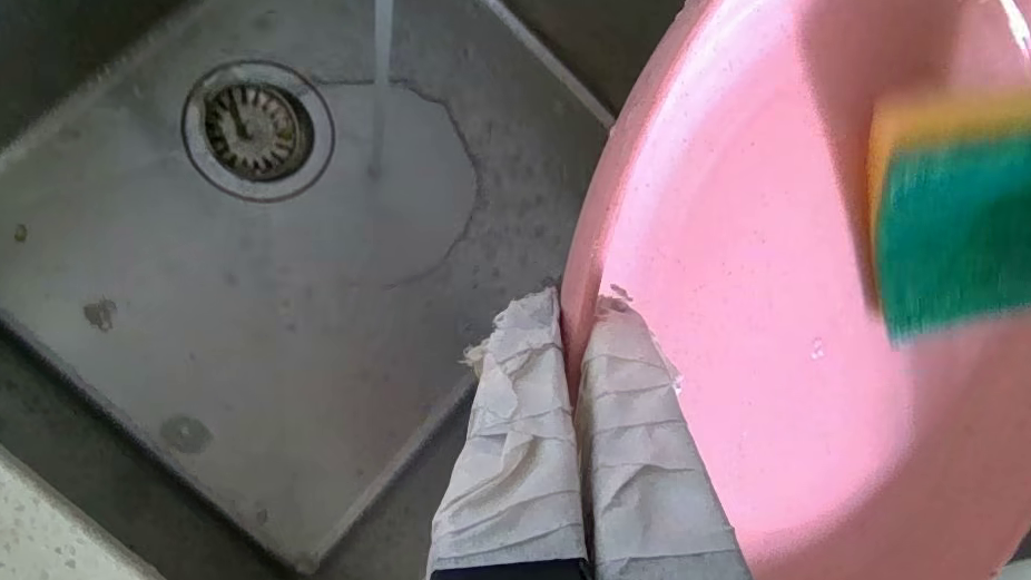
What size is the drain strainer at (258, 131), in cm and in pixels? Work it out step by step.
Real size ≈ 11.7 cm
Edge pixels: (184, 131), (333, 131)
Apparent size = 333 - 184 = 149 px
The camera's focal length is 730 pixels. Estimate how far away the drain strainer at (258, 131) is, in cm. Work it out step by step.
Distance from the camera = focal length · real size / apparent size = 730 · 11.7 / 149 = 57.3 cm
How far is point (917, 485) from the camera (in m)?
0.212
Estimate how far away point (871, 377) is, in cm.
20.0
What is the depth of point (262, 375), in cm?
56.4
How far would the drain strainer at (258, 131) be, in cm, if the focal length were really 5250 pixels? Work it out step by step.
Distance from the camera = focal length · real size / apparent size = 5250 · 11.7 / 149 = 412.2 cm
